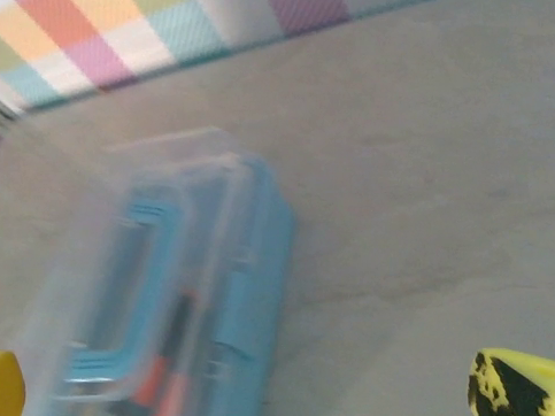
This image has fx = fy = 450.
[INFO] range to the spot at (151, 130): 59 cm
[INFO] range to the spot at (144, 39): 64 cm
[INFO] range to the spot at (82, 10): 61 cm
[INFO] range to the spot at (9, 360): 9 cm
